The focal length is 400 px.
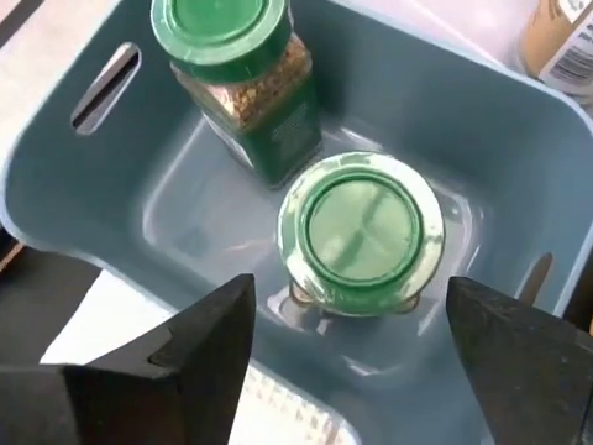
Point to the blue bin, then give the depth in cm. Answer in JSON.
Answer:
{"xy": [525, 136], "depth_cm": 15.9}

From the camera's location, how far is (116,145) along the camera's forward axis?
0.202 metres

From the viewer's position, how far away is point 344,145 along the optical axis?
0.225 metres

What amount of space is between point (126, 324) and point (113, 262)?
0.048 metres

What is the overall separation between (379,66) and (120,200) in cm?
15.0

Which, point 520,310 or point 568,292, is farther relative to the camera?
point 568,292

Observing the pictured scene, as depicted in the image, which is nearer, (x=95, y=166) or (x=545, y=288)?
(x=545, y=288)

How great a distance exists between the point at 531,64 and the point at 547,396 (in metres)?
0.192

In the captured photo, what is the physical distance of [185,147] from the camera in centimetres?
23.6

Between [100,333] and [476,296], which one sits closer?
[476,296]

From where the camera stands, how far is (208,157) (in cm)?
23.4

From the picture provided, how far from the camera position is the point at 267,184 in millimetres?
216

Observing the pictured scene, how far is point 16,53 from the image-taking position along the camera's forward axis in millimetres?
1324

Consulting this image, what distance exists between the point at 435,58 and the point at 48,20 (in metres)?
1.575

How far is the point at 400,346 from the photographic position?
0.201m

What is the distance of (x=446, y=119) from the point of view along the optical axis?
179mm

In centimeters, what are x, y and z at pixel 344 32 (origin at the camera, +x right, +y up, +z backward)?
(2.0, 8.0, -16.9)

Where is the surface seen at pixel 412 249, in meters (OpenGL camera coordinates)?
(0.030, -0.007, -0.103)
